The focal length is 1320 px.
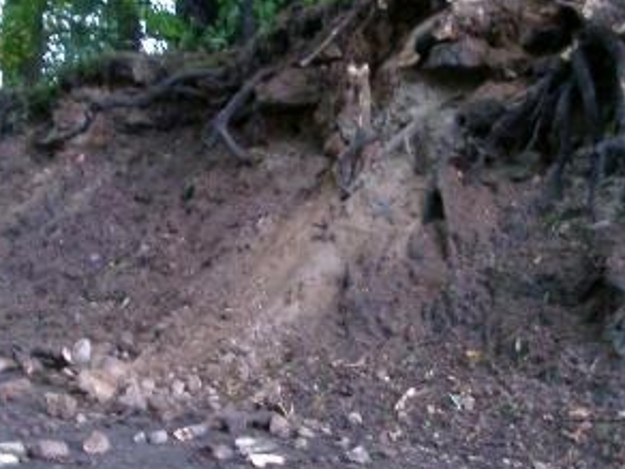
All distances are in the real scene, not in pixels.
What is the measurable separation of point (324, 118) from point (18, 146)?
4382 millimetres

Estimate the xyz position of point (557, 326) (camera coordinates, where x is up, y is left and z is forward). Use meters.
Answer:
(-0.54, -1.44, 7.77)

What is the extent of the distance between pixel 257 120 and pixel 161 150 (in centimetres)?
136

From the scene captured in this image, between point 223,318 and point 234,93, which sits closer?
point 223,318

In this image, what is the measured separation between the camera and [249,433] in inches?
287

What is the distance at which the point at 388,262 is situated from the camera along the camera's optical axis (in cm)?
880

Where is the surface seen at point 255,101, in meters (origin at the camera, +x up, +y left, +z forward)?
(1.12, 0.48, 11.24)

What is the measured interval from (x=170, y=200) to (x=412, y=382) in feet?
13.8

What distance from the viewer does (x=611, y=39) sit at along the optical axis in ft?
29.4

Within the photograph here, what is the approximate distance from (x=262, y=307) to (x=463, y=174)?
66.1 inches

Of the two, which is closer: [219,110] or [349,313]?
[349,313]

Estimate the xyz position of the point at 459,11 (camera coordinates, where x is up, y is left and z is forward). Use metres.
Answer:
(1.63, -1.07, 9.80)

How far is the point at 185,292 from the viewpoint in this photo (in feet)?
31.9

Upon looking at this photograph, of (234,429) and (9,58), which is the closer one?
(234,429)

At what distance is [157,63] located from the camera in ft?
42.6

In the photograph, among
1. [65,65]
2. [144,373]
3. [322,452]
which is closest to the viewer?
[322,452]

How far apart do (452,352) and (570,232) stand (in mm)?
1146

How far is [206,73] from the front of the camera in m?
12.4

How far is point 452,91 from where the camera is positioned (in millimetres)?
9821

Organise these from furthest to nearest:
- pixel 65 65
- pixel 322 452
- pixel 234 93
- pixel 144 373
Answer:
pixel 65 65, pixel 234 93, pixel 144 373, pixel 322 452

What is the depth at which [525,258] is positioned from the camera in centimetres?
836

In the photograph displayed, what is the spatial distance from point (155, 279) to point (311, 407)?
3.01 metres

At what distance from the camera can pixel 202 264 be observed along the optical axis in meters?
10.1
